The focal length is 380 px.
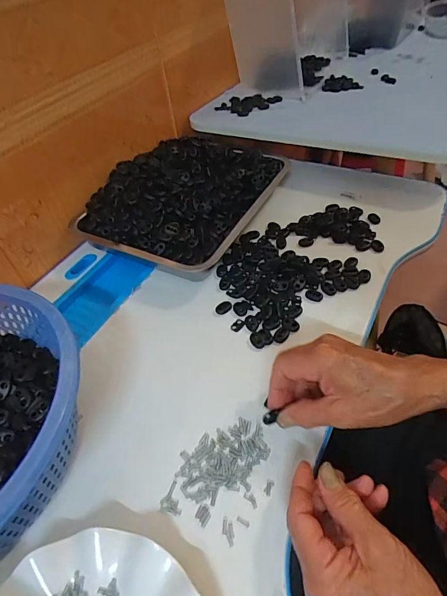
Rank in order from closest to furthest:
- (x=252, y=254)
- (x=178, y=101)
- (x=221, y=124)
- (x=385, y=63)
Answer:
(x=252, y=254) < (x=221, y=124) < (x=178, y=101) < (x=385, y=63)

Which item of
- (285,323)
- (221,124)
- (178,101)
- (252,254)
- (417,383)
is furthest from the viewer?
(178,101)

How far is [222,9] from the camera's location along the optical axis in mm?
626

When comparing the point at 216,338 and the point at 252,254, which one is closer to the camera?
the point at 216,338

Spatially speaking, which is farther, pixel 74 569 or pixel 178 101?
pixel 178 101

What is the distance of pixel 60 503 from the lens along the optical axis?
33.4cm

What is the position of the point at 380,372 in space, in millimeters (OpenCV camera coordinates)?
(120, 57, 287)

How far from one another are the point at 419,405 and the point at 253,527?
0.539ft

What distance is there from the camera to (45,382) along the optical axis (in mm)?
354

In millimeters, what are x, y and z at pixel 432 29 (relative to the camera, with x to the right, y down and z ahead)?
(545, -699, 979)

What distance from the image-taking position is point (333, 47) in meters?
0.852

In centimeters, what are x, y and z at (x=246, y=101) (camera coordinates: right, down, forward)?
(4.4, -38.3, 73.2)

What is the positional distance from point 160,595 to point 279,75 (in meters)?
0.808

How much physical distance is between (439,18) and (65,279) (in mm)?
1160

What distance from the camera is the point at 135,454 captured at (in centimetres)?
37.7

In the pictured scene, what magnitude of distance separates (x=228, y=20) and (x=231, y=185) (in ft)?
1.082

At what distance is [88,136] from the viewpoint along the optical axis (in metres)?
0.552

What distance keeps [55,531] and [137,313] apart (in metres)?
0.239

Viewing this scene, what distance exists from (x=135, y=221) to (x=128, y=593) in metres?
0.401

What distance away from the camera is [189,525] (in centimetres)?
31.2

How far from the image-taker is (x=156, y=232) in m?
0.507

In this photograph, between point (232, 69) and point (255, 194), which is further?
point (232, 69)

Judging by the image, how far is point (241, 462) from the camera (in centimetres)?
34.1
